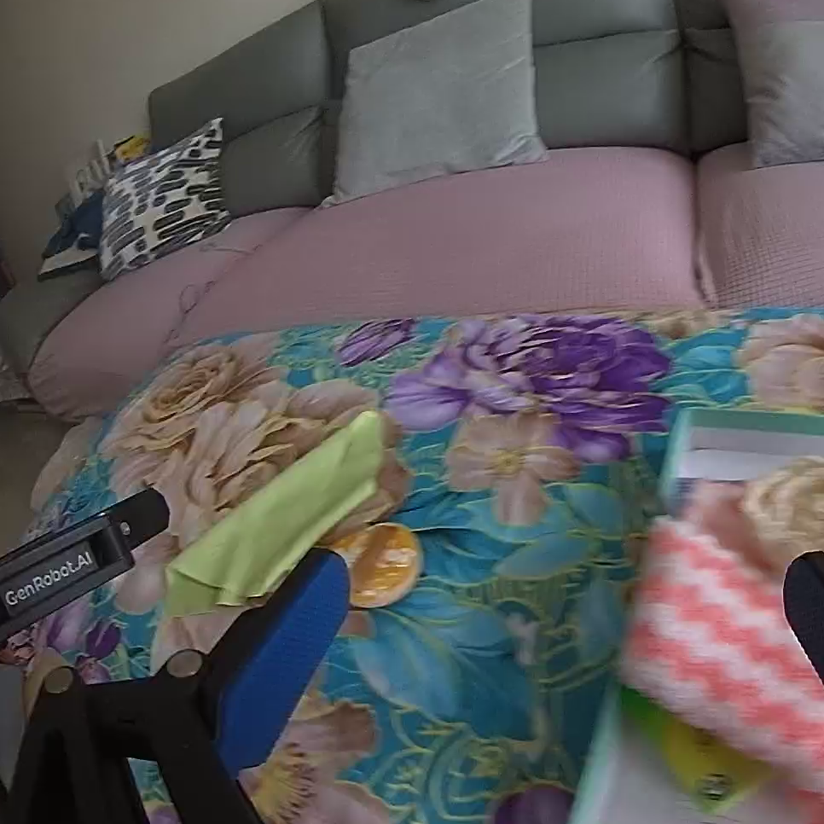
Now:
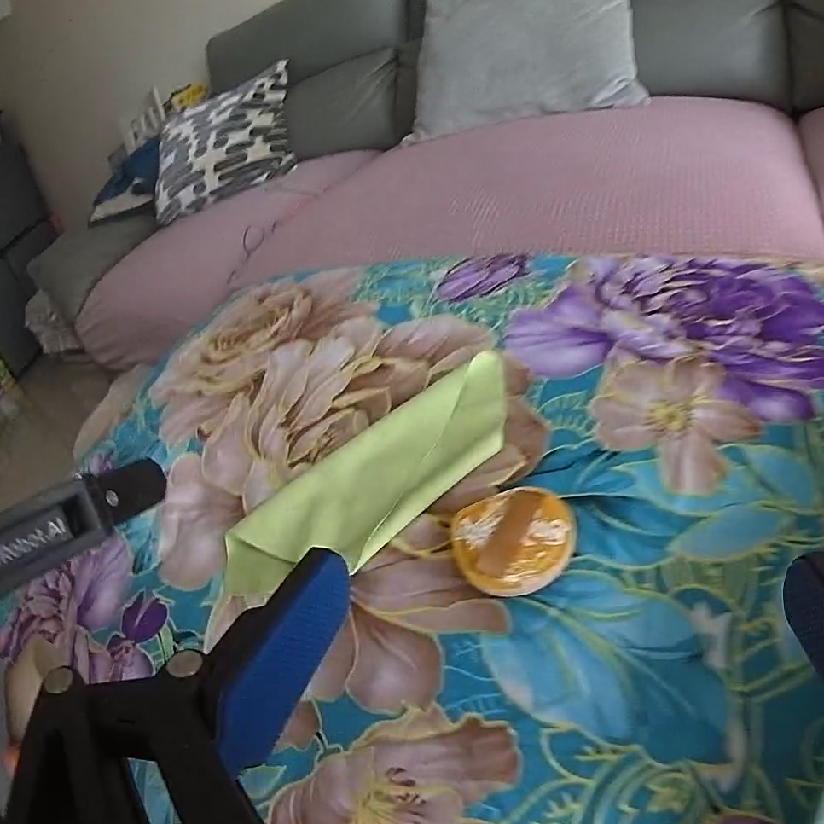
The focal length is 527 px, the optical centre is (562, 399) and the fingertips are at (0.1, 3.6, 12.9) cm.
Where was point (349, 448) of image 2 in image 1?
[260, 494]
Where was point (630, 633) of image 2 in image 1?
[460, 636]
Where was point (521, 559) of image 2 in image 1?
[376, 578]
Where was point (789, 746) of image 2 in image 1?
[583, 728]
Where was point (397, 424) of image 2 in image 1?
[296, 474]
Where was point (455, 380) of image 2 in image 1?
[343, 437]
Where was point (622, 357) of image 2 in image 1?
[476, 412]
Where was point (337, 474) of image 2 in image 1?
[250, 516]
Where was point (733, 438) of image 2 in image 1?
[557, 477]
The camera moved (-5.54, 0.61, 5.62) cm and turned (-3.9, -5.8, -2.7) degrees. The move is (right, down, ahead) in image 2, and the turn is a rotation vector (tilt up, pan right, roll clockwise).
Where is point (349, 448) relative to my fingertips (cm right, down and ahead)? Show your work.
Same point in image 1: (260, 494)
Lens distortion: too large to triangulate
Depth by eye: about 27.3 cm
Right of the camera: about -11.7 cm
Down from the camera: about 2.7 cm
Offset = (right, down, depth) - fingertips = (-11.7, 2.7, 27.3) - (0.1, 3.6, 12.9) = (-11.8, -0.9, 14.4) cm
Between the fingers? no
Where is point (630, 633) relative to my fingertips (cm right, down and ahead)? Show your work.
Same point in image 1: (460, 636)
Lens distortion: too large to triangulate
Depth by eye: about 18.3 cm
Right of the camera: about 2.6 cm
Down from the camera: about 8.8 cm
Offset = (right, down, depth) - fingertips = (2.6, 8.8, 18.3) - (0.1, 3.6, 12.9) = (2.5, 5.2, 5.4) cm
Between the fingers? no
